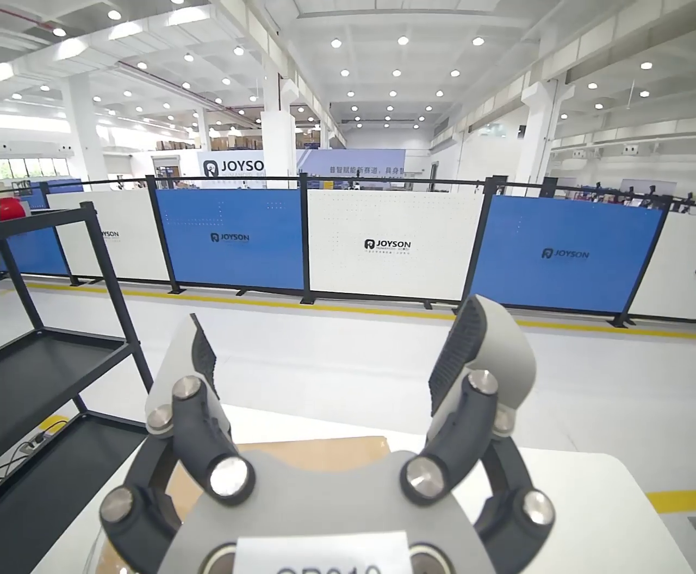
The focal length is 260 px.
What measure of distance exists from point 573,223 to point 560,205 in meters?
0.199

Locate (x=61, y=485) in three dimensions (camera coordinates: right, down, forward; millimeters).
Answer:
(-757, 527, 646)

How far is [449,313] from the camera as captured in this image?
238.4 centimetres

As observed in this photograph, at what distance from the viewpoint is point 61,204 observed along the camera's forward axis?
8.197 feet

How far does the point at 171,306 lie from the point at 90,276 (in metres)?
1.306

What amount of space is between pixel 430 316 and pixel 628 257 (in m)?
1.750

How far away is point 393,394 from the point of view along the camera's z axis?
1.499 meters

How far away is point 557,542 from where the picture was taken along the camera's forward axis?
14.65 inches

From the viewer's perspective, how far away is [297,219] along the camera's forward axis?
2.344 metres

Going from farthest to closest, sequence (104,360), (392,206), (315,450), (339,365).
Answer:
1. (392,206)
2. (339,365)
3. (104,360)
4. (315,450)

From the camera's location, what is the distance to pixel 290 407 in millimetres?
1408

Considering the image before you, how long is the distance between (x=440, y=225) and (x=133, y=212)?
9.506ft

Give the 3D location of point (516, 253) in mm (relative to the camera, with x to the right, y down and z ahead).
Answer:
(1503, -303, 2201)

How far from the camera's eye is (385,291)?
2516mm

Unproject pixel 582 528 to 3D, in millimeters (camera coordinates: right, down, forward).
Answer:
(394, 387, 384)

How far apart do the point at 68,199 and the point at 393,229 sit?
324.3cm

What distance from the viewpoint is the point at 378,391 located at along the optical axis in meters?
1.521

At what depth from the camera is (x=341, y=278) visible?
8.298 feet

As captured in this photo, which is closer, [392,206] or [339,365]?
[339,365]

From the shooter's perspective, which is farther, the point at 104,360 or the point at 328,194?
the point at 328,194

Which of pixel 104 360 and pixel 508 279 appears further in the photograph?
pixel 508 279

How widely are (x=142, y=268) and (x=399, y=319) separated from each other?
2.663 m

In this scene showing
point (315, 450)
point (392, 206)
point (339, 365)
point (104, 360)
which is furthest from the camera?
point (392, 206)
